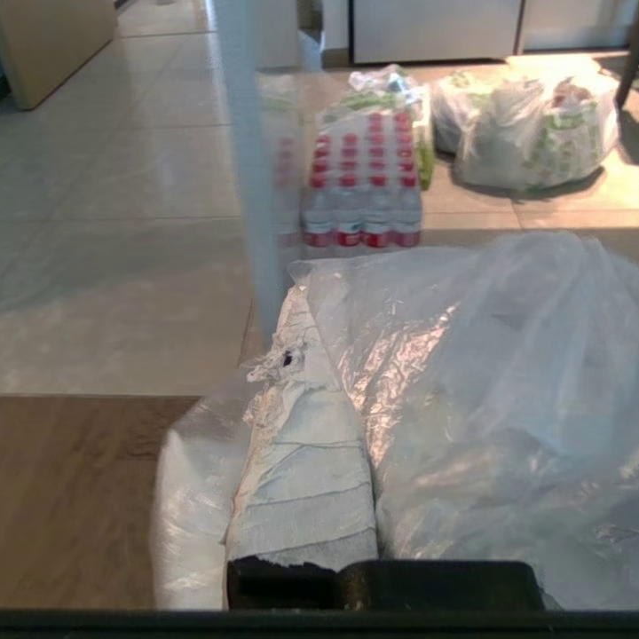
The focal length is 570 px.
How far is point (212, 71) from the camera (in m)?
2.473
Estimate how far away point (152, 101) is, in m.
2.232
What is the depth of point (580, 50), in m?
2.452
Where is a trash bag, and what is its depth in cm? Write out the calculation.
Location: (543, 131)
Endpoints: (462, 137), (618, 128)
Size in the image = √((618 − 462)² + (137 − 128)²) = 156 px
Real size ≈ 39.6 cm
Depth = focal length × real size / size in the image = 570 × 39.6 / 156 = 144.7 cm
